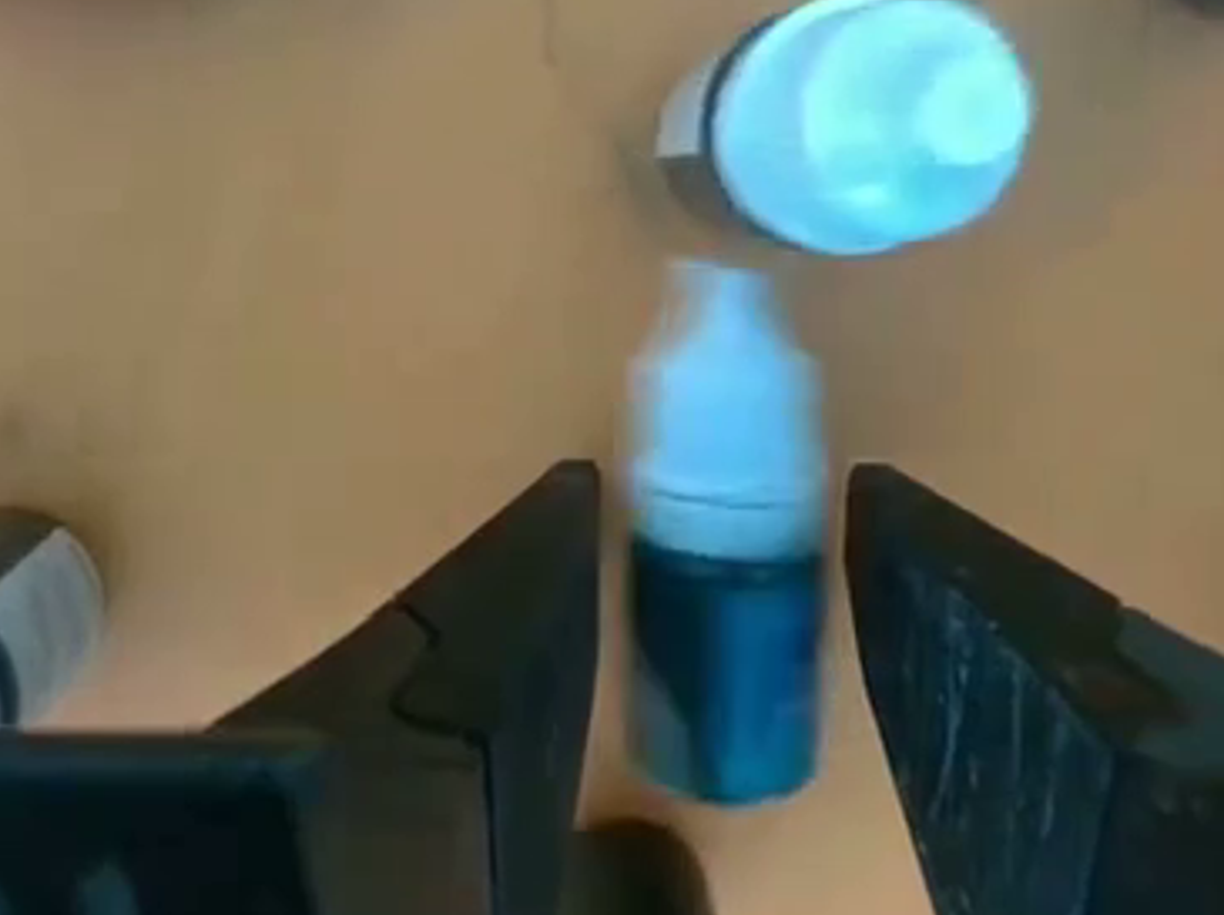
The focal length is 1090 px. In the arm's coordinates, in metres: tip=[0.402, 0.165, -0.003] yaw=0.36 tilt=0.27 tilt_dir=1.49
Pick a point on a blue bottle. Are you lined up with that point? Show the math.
Blue bottle: at (729, 477)
Going straight down, the gripper lands at: (714, 544)
Gap right in the picture ~ -0.002 m
Gap up in the picture ~ 0.009 m
Picture right, in the arm's axes = (cos(yaw), sin(yaw)) = (cos(0.36), sin(0.36)) = (0.936, 0.352)
Picture up, in the arm's axes = (-sin(yaw), cos(yaw)) = (-0.352, 0.936)
Move = gap right * picture right + gap up * picture up = -0.002 * (0.936, 0.352) + 0.009 * (-0.352, 0.936) = (-0.005, 0.008) m
Goal = tip + move = (0.402, 0.165) + (-0.005, 0.008) = (0.397, 0.173) m
Length of the move = sqrt((-0.005)**2 + 0.008**2) = 0.009 m
Lined up (within 0.02 m)? 0.009 < 0.02, so yes
